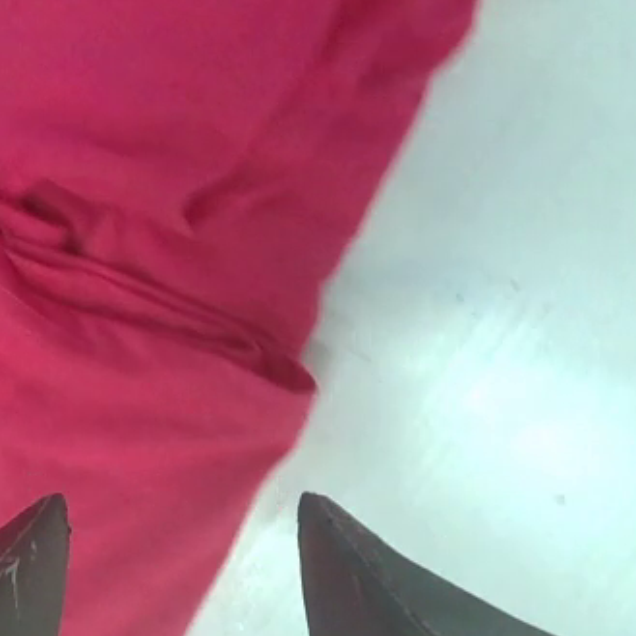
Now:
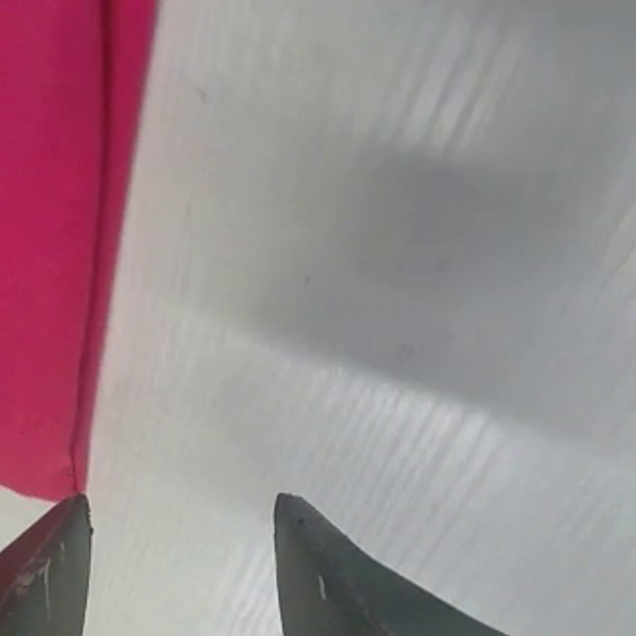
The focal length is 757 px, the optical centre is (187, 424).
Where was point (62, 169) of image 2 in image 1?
[180, 474]
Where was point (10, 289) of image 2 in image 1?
[116, 537]
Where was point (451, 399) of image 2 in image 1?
out of view
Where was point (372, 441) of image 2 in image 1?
out of view
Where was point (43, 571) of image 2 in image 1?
on the gripper
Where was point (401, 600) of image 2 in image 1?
on the gripper
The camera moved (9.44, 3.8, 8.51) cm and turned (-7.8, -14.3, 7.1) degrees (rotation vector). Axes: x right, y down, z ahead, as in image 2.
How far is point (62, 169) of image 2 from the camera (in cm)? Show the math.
Match in image 1: (180, 474)
Lens distortion: small
With the camera's turn undone = (180, 474) rotated by (7.8, 14.3, -7.1) degrees = (372, 359)
Parallax in x = 372 - 62 = 310 px
Pixels from centre = 372 - 187 = 185 px
Depth = (focal length * move right - pixels from centre * move ahead) / parallax = (757 * 9.44 - 185 * 8.51) / 310 = (7146.08 - 1574.35) / 310 = 5571.73 / 310 = 18.0 cm
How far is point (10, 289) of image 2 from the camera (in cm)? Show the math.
Match in image 1: (116, 537)
Lens distortion: small
With the camera's turn undone = (116, 537) rotated by (7.8, 14.3, -7.1) degrees = (314, 430)
Parallax in x = 314 - 10 = 304 px
Pixels from centre = 314 - 187 = 127 px
Depth = (focal length * move right - pixels from centre * move ahead) / parallax = (757 * 9.44 - 127 * 8.51) / 304 = (7146.08 - 1080.77) / 304 = 6065.31 / 304 = 20.0 cm
